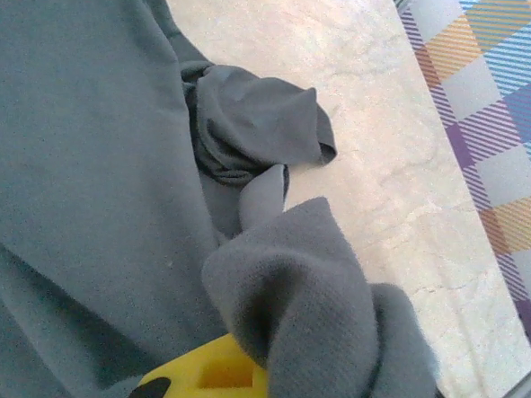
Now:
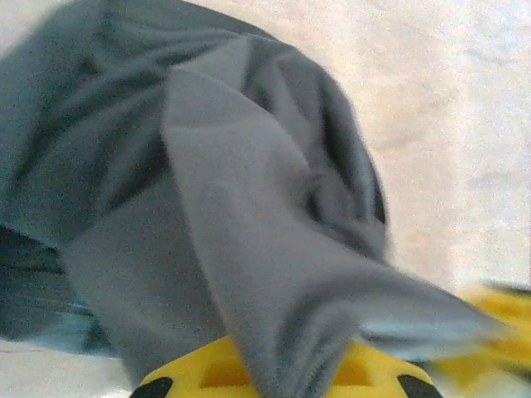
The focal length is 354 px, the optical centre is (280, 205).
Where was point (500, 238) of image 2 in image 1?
[437, 222]
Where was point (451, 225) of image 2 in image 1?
[373, 224]
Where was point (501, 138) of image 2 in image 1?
[404, 133]
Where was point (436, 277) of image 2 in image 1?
[372, 275]
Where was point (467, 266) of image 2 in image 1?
[407, 257]
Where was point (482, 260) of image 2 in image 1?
[424, 246]
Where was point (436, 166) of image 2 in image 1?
[336, 176]
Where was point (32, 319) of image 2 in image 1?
out of view
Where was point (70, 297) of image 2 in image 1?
out of view
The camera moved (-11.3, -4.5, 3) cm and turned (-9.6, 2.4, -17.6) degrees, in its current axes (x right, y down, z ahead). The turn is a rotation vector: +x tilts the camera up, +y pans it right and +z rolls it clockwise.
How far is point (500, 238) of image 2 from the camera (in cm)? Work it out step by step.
Match in image 1: (437, 222)
Lens distortion: small
With the camera's turn undone = (437, 222) rotated by (9.6, -2.4, 17.6) degrees = (416, 207)
Disparity in x = 416 - 500 = -84 px
Pixels from centre = 416 - 280 = 136 px
Depth = (focal length × move right - pixels from centre × move ahead) / disparity = (354 × (-11.3) - 136 × 3) / (-84) = (-4000.2 - 408) / (-84) = -4408.2 / (-84) = 52.5 cm
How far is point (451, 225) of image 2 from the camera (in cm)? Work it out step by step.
Match in image 1: (373, 224)
Lens distortion: small
With the camera's turn undone = (373, 224) rotated by (9.6, -2.4, 17.6) degrees = (356, 190)
Disparity in x = 356 - 451 = -95 px
Pixels from centre = 356 - 280 = 76 px
Depth = (focal length × move right - pixels from centre × move ahead) / disparity = (354 × (-11.3) - 76 × 3) / (-95) = (-4000.2 - 228) / (-95) = -4228.2 / (-95) = 44.5 cm
